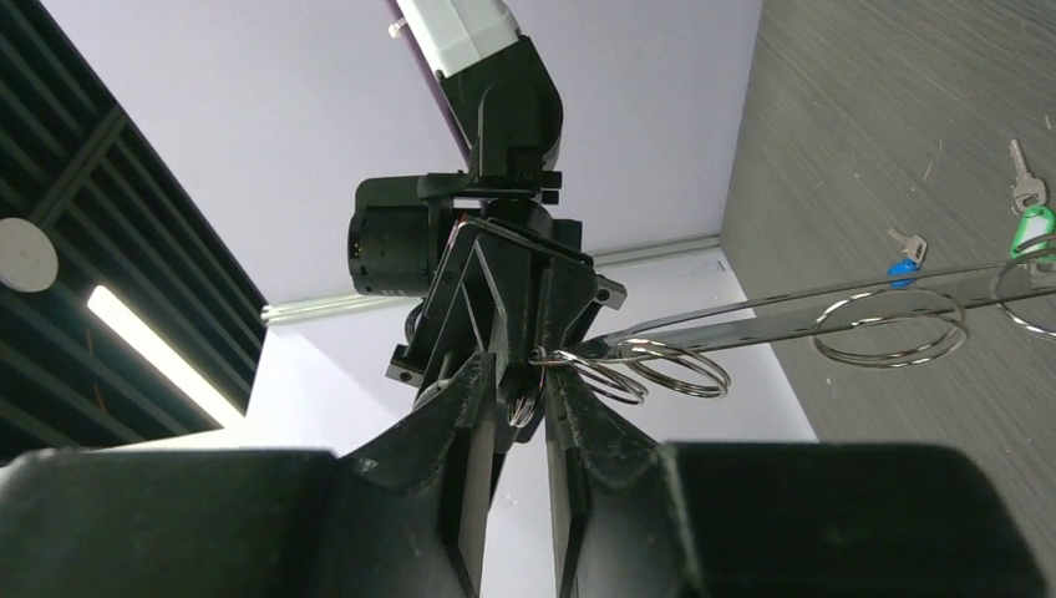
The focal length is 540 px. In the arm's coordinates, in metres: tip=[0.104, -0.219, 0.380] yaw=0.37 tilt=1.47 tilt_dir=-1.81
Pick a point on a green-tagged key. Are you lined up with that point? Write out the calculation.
Green-tagged key: pixel (1039, 218)
Where the gripper would land, going straight down: (518, 366)
Error right in the image ≈ 0.049 m
Error up in the image ≈ -0.240 m, ignoring height (the point only appears above the landing spot because of the viewpoint)
Image right, in the arm's axes = (cos(yaw), sin(yaw)) = (cos(0.37), sin(0.37)) = (0.932, 0.362)
Image up, in the arm's axes = (-sin(yaw), cos(yaw)) = (-0.362, 0.932)
Move = error right · image right + error up · image up = 0.049 · (0.932, 0.362) + (-0.240) · (-0.362, 0.932) = (0.133, -0.206) m
New position = tip + move = (0.104, -0.219) + (0.133, -0.206) = (0.237, -0.425) m
Length of the move = √(0.133² + (-0.206)²) = 0.245 m
Lined up (within 0.02 m)? 0.245 ≥ 0.02, so no
